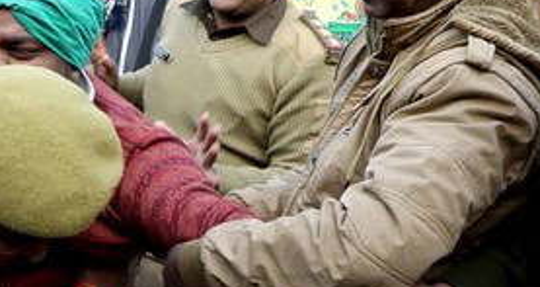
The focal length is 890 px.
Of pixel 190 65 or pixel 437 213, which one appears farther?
pixel 190 65

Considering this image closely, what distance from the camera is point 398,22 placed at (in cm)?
184

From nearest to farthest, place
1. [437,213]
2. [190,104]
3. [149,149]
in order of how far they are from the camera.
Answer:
[437,213], [149,149], [190,104]

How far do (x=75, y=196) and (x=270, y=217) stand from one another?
2.63 ft

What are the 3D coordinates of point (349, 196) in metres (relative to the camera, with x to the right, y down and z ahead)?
(0.13, 0.09, 1.56)

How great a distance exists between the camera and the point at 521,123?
167 cm

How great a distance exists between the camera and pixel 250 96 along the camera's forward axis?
9.92 ft

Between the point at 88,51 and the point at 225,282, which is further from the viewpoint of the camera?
the point at 88,51

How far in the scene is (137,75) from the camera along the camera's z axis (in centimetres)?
342

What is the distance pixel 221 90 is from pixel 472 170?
5.12 ft

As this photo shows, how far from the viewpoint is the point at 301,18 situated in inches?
127

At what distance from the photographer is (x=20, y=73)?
149 cm

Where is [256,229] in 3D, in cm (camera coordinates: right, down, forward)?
(-3, 15, 160)

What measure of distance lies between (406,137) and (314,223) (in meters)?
0.23

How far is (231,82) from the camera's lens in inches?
120

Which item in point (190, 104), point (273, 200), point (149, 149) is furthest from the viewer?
point (190, 104)

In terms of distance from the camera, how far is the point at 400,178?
1.54 meters

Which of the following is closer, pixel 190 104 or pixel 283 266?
pixel 283 266

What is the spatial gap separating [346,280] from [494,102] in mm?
416

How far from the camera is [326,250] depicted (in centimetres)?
151

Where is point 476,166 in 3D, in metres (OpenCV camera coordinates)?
(0.35, 0.04, 1.60)

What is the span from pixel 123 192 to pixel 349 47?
0.74m

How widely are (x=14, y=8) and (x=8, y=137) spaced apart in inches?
31.9
